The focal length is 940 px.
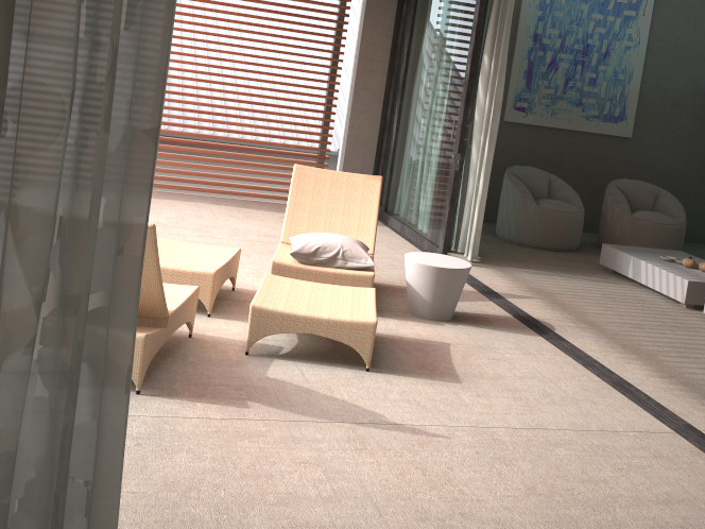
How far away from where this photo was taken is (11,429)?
1962 mm

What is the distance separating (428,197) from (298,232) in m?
2.28

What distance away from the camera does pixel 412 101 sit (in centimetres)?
961

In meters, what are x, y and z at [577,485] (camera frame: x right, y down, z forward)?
(0.97, 0.94, 4.17)

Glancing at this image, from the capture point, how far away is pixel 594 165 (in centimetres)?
1139

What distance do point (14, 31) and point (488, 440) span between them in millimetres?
3247

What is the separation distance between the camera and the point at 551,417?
16.3ft

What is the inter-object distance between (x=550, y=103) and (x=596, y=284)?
3304mm

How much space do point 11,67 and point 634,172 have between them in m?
10.6

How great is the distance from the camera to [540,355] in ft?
19.9

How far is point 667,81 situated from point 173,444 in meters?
9.20

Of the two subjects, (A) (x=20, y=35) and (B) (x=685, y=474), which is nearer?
(A) (x=20, y=35)

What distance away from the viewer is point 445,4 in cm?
887

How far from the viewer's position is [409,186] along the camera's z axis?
951cm

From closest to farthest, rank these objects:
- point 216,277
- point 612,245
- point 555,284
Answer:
point 216,277
point 555,284
point 612,245

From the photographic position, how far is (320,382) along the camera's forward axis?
4992mm

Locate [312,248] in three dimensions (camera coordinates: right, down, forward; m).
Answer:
(-0.27, -0.12, 6.39)

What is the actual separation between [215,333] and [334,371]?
82 cm

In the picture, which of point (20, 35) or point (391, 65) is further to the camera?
point (391, 65)

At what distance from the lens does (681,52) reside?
11.3 meters

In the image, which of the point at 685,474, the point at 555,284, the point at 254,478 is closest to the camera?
the point at 254,478

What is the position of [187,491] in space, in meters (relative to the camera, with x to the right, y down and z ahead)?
(-0.61, 0.83, 3.64)

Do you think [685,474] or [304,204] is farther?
[304,204]
